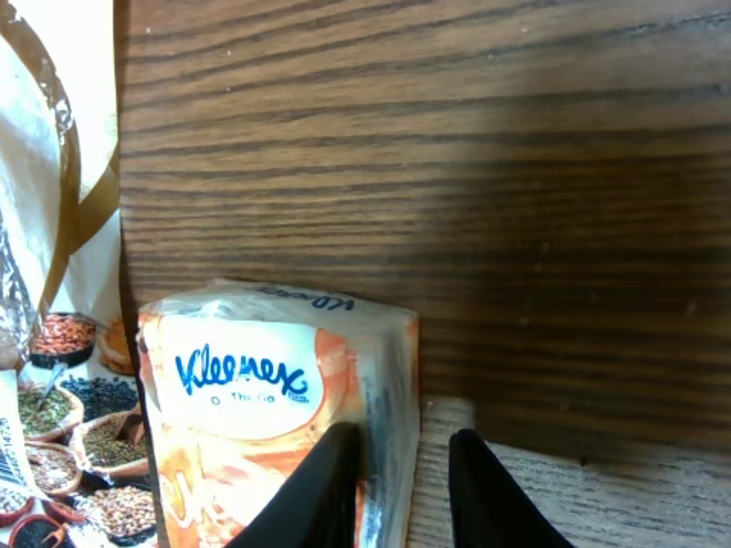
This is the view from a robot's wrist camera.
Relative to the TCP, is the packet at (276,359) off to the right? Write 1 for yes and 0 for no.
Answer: 0
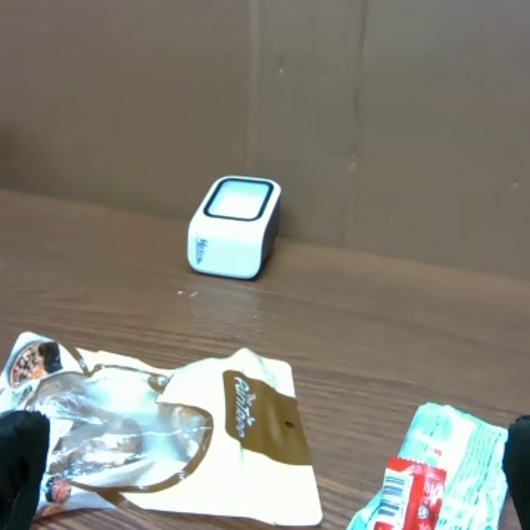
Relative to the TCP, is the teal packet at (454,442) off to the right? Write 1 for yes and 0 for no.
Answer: 1
